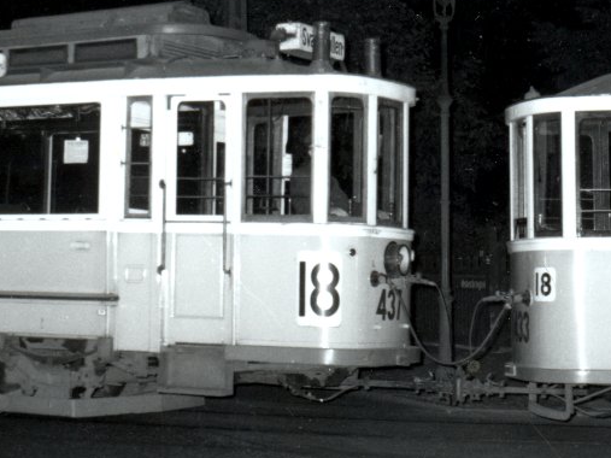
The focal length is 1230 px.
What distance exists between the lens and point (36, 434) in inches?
420

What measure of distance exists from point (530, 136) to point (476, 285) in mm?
8566

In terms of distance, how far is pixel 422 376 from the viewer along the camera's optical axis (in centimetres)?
1589

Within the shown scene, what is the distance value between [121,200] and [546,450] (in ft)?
13.5

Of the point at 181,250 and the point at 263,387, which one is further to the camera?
the point at 263,387

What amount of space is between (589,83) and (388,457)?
3.63 m

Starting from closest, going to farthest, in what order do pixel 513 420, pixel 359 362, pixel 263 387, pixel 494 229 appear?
pixel 359 362
pixel 513 420
pixel 263 387
pixel 494 229

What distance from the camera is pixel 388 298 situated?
35.0 ft

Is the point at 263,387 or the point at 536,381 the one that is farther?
the point at 263,387

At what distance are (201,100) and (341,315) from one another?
2.19 metres

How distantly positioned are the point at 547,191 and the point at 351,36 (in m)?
8.48

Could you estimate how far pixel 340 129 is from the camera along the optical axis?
10.6 metres

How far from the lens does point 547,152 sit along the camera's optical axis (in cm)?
1076

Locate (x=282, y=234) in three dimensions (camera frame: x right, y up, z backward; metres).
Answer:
(-0.19, -0.04, -10.33)

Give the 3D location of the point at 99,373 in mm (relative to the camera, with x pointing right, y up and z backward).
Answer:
(-1838, -1286, -10997)

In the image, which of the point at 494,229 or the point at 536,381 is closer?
the point at 536,381

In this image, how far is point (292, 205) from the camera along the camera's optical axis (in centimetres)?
1050

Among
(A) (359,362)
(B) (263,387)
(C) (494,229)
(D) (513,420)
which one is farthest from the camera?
(C) (494,229)

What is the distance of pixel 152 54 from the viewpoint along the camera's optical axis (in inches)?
430

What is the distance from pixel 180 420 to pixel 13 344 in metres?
1.80

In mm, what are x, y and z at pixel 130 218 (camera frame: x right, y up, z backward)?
(-1517, 87, -10665)

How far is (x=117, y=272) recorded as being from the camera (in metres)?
10.7

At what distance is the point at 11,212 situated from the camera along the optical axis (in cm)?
1104
